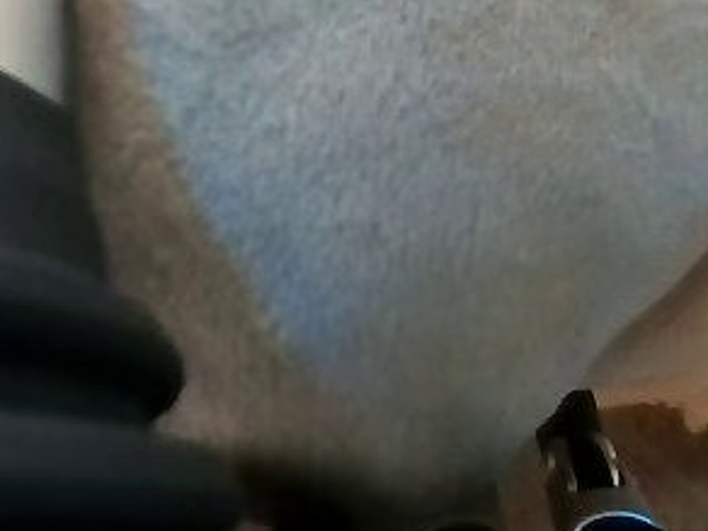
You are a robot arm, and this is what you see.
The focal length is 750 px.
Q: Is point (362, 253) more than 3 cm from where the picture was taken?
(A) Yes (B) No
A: A
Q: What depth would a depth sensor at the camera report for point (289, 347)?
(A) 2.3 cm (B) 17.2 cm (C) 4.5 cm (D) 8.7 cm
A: D
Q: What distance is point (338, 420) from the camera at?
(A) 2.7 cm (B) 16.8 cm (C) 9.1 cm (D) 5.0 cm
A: C
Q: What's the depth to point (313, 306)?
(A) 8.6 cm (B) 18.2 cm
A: A
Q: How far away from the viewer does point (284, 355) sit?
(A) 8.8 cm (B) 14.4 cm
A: A
